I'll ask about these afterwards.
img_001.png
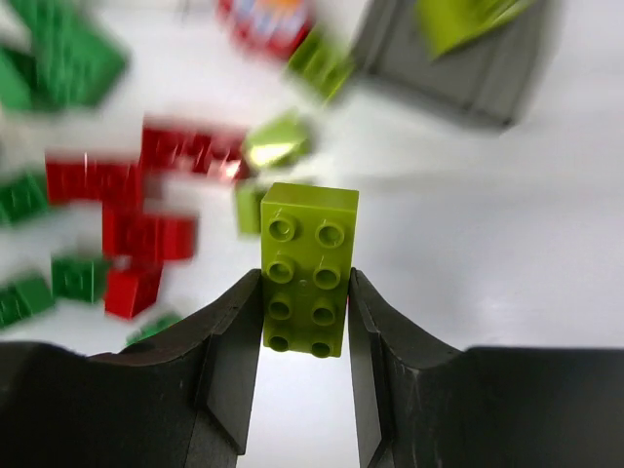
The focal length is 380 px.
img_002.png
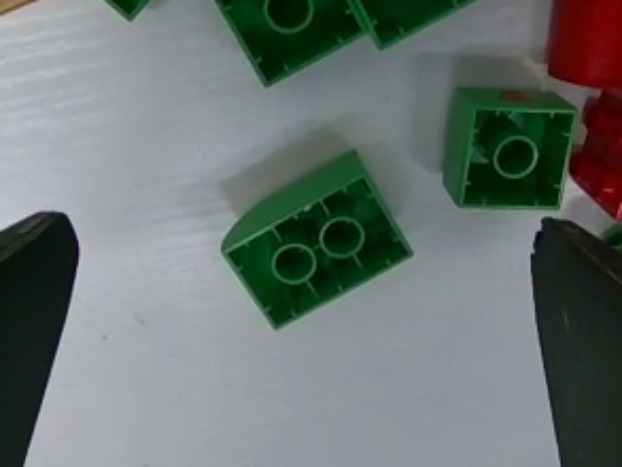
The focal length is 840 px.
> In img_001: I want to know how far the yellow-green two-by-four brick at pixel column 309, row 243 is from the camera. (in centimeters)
Roughly 12.6 cm.
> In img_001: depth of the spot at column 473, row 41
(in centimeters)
Somewhere near 22.2 cm.
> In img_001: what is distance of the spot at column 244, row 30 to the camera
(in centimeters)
I'd say 20.6 cm.
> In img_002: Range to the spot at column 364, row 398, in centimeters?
Estimated at 29.4 cm.
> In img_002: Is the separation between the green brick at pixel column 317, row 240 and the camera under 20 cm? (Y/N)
N.
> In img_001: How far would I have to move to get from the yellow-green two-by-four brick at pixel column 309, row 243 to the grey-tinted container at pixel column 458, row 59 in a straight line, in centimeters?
Roughly 16.8 cm in a straight line.
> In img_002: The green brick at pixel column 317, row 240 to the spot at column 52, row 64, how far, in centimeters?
They're about 9.1 cm apart.
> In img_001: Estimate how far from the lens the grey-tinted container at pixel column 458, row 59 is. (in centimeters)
It's 22.5 cm away.
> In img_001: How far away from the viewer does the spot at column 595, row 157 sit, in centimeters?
About 22.7 cm from the camera.
